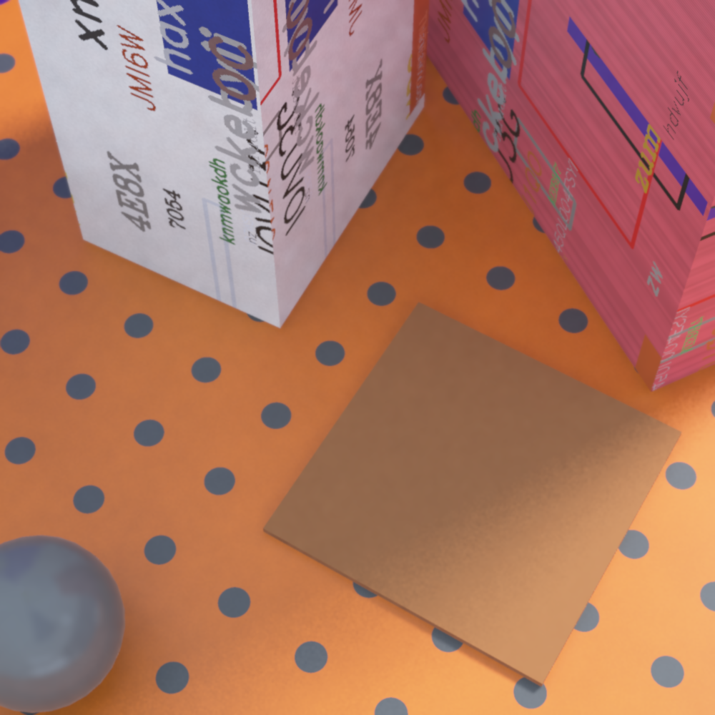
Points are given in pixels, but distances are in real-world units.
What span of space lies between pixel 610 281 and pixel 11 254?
177mm

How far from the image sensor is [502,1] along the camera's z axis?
16.67 inches

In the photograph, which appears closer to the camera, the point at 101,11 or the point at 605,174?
the point at 101,11

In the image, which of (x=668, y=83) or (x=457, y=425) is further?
(x=457, y=425)

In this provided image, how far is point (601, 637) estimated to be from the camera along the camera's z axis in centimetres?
39.5

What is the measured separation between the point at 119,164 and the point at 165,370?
0.061 meters

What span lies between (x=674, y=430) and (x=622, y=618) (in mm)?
58

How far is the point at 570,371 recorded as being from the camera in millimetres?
436

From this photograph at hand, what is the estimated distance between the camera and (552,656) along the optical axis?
39.0 cm

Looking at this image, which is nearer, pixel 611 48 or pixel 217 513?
pixel 611 48

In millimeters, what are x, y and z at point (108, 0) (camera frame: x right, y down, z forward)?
(-58, -83, 355)

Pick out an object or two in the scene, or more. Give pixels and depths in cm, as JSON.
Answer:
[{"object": "ball", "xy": [55, 623], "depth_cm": 35.6}]

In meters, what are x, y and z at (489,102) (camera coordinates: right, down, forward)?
(0.040, -0.077, 0.461)

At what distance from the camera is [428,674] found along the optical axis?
0.390m

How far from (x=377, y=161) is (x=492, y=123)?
0.037 m

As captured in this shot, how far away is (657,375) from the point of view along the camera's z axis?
424mm

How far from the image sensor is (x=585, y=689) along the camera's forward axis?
38.8cm

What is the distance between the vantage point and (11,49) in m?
0.499
